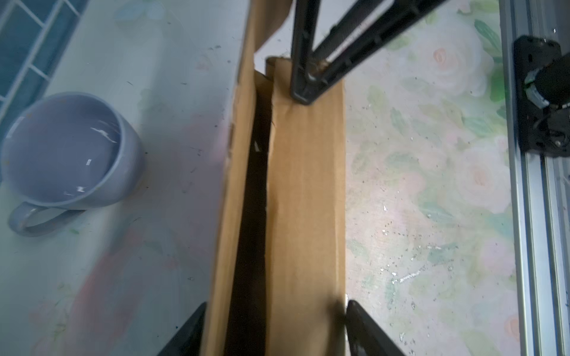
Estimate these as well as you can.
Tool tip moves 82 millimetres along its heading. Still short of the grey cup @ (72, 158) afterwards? yes
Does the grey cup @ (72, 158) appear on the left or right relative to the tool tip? For the grey cup @ (72, 158), it's left.
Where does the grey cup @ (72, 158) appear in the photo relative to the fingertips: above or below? In the photo, the grey cup @ (72, 158) is above the fingertips.
